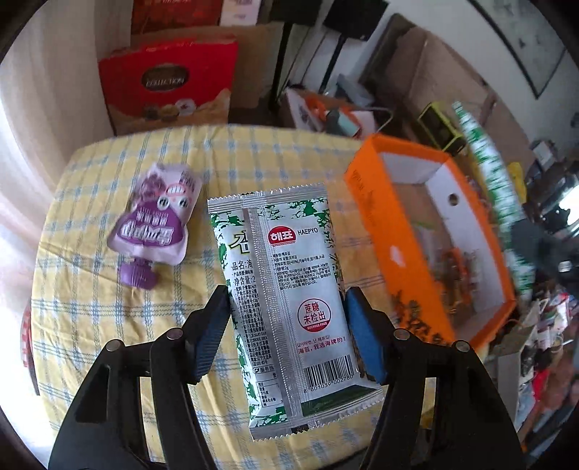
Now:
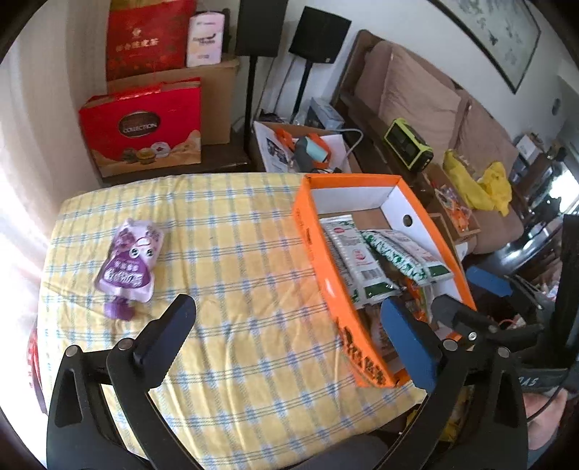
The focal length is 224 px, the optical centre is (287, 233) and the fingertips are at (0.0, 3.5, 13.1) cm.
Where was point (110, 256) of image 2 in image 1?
[129, 207]
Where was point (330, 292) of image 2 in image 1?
[397, 261]
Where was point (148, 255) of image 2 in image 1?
[182, 206]
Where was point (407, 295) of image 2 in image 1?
[455, 274]
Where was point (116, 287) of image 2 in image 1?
[136, 245]
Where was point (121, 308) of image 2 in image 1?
[141, 273]
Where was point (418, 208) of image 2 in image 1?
[466, 189]
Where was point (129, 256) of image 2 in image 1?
[156, 207]
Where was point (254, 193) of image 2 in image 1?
[303, 151]
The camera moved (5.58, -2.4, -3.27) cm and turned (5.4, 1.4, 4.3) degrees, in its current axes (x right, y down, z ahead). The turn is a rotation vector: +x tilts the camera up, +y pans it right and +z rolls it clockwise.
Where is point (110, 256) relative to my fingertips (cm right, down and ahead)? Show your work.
Same point in image 1: (129, 207)
Lens distortion: too large to triangulate
Estimated depth ≈ 19.8 cm
Right of the camera ≈ -20.6 cm
Down from the camera ≈ 2.7 cm
Offset = (right, down, depth) - fingertips = (-20.6, 2.7, 19.8) - (0.0, 3.5, 13.1) = (-20.6, -0.8, 6.7) cm
Between the fingers? no
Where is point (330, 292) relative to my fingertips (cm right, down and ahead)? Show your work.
Same point in image 1: (397, 261)
Lens distortion: too large to triangulate
Estimated depth ≈ 22.4 cm
Right of the camera ≈ 4.5 cm
Down from the camera ≈ 6.2 cm
Offset = (right, down, depth) - fingertips = (4.5, 6.2, 22.4) - (0.0, 3.5, 13.1) = (4.5, 2.7, 9.3) cm
Between the fingers? no
